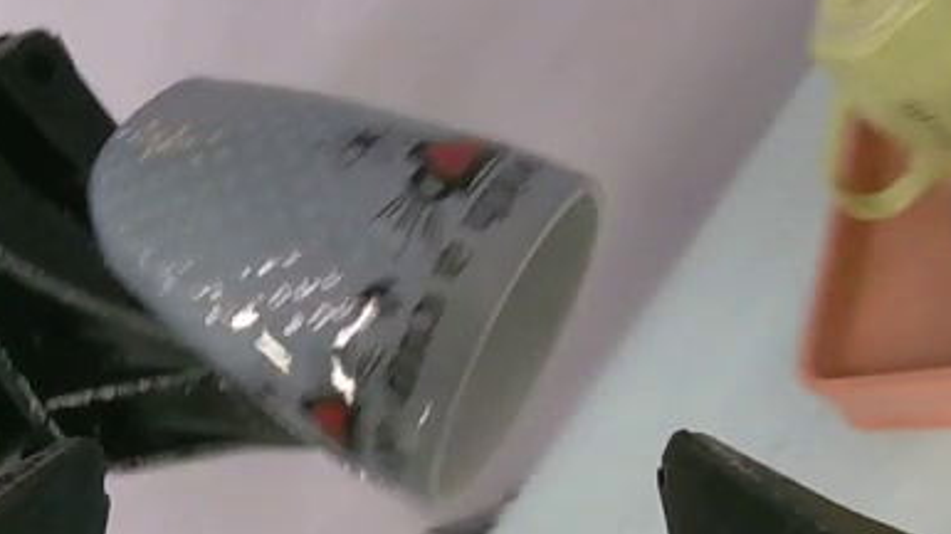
Query: Does the gripper have to shift right to be in line with the tray at pixel (915, 342), which stays put?
Result: yes
Query: gripper close to the yellow mug: should it move right or left to back off?
Result: left
Query: The yellow mug won't move. To reach it, does the tray at pixel (915, 342) go up or down in the image?
Result: up
